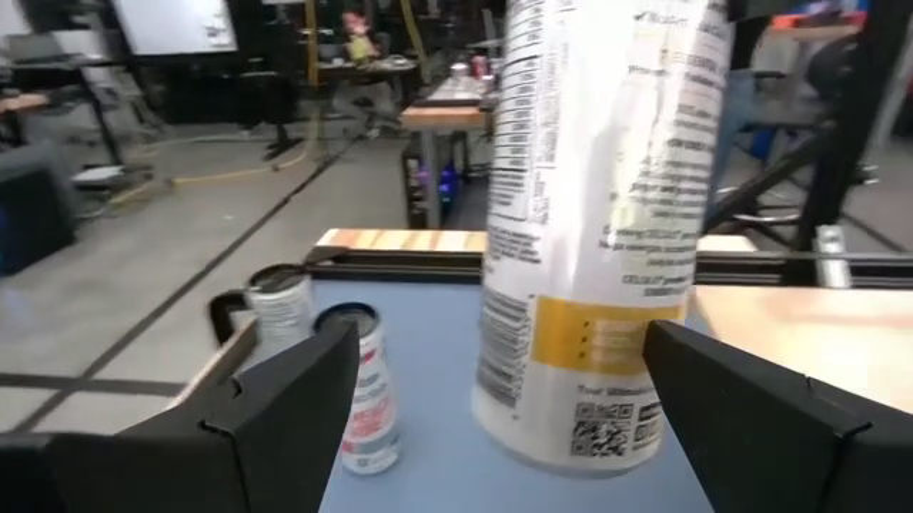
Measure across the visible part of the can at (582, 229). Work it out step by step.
Real span ≈ 5.1 cm
Opposite edges: (487, 219), (696, 242)
Span in pixels = √((696 − 487)² + (242 − 219)²) = 210 px
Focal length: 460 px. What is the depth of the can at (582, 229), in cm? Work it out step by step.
Distance = focal length × real span / span in pixels = 460 × 5.1 / 210 = 11.2 cm
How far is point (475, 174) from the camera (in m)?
2.837
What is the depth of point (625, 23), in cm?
9.9
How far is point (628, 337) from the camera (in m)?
0.108
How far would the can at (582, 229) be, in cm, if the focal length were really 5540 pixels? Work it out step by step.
Distance = focal length × real span / span in pixels = 5540 × 5.1 / 210 = 134.5 cm
